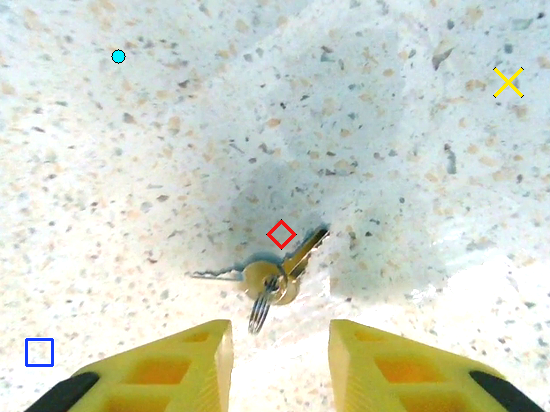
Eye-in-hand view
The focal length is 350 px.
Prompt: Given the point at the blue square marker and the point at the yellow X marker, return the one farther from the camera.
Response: the point at the blue square marker

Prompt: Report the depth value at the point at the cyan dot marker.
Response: 93 mm

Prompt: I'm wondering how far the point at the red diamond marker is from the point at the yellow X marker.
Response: 67 mm

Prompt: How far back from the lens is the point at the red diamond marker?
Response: 101 mm

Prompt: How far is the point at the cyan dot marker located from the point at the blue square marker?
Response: 119 mm

